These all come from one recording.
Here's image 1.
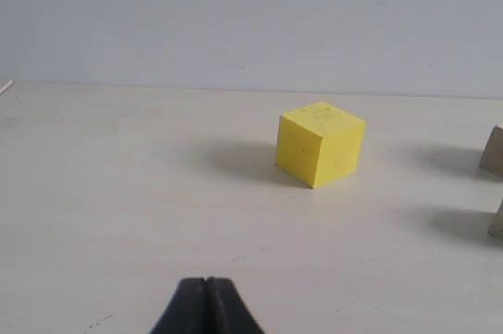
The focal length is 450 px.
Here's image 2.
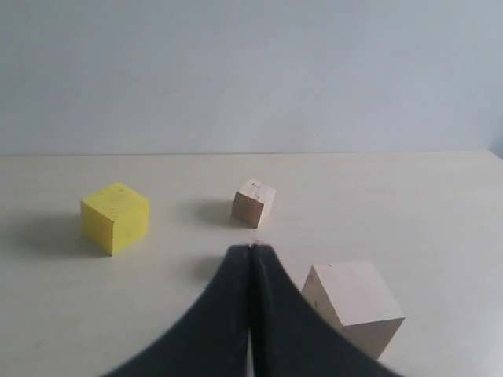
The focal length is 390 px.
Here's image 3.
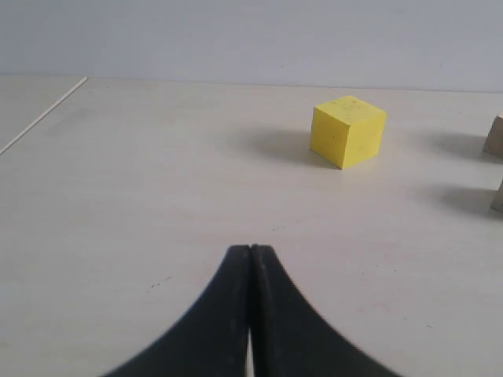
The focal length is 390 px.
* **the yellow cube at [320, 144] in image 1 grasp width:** 8.5cm
